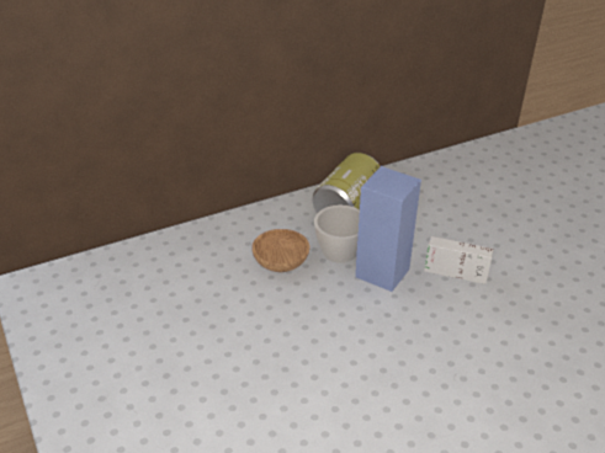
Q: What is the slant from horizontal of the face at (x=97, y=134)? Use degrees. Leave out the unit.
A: 90
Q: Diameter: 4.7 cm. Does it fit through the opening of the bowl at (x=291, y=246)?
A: yes
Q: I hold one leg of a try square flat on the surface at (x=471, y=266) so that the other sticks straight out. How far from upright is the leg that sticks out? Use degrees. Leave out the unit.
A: 90
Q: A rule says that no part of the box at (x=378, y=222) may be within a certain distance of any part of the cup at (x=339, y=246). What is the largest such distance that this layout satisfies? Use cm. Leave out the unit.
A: 0.8
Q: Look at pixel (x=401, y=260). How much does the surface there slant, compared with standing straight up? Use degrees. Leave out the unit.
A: 0
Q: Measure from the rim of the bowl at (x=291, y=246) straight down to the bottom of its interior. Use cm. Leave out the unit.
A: 2.3
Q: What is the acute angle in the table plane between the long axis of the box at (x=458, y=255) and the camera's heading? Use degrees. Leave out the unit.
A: 72
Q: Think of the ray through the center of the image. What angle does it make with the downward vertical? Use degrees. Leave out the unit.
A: 52
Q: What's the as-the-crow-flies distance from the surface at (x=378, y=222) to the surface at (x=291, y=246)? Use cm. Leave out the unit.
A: 17.6
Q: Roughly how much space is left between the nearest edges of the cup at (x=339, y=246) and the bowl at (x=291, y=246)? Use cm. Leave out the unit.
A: 1.3
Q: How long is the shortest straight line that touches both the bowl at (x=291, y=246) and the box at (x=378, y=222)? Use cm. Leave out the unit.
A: 7.2
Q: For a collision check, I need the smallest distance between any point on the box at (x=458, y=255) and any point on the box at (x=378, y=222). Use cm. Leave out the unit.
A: 2.1
